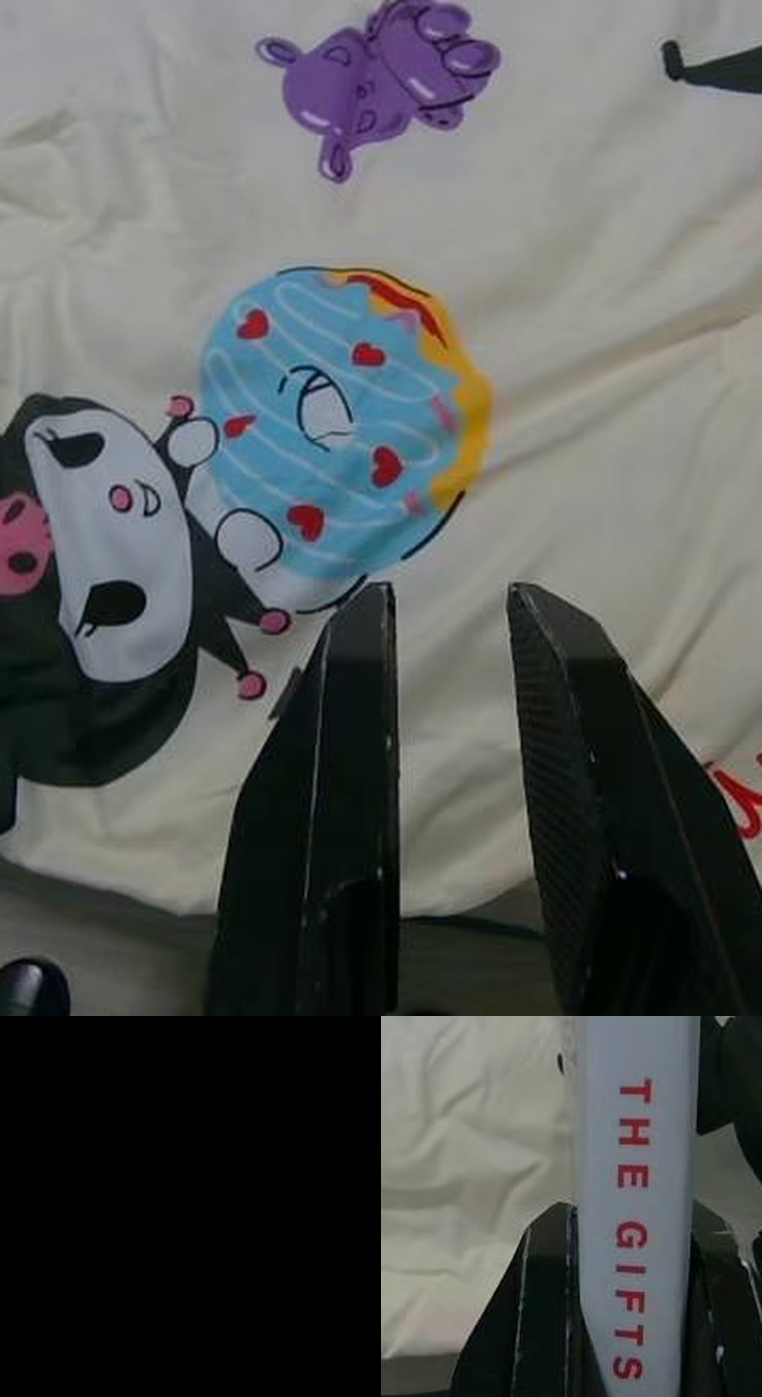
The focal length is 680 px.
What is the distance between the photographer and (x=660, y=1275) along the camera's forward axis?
0.074 metres

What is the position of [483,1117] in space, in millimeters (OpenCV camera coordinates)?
(-39, -39, 306)

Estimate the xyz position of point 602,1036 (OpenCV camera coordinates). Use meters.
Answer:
(0.003, -0.017, 0.069)

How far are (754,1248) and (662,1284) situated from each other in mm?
244

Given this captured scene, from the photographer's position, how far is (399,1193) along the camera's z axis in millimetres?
311

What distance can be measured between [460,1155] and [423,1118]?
0.077ft

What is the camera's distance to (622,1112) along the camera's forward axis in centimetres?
7.1

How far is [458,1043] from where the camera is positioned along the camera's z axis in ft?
1.028

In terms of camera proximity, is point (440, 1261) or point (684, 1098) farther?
point (440, 1261)

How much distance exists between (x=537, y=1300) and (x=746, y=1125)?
9.79 inches

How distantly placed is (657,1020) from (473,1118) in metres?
0.243

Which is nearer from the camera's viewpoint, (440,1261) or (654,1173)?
(654,1173)

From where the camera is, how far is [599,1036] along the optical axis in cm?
7.0

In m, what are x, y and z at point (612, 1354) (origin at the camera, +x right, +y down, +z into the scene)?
(0.005, 0.016, 0.076)

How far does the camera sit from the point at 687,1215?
7.3cm

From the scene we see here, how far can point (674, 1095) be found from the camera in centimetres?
7.0

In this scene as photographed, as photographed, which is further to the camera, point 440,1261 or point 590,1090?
point 440,1261

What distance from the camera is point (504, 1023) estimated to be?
0.317 m

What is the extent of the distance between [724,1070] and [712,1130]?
29 millimetres

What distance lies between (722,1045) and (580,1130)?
260 millimetres

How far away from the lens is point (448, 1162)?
1.007 feet
